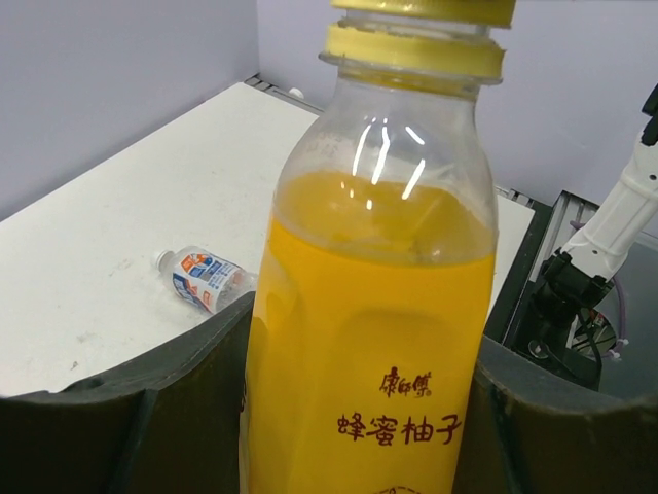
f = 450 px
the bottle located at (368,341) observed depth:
0.08 metres
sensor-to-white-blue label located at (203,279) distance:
0.58 metres
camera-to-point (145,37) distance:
0.77 metres
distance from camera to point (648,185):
0.44 metres
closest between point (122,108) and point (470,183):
point (470,183)
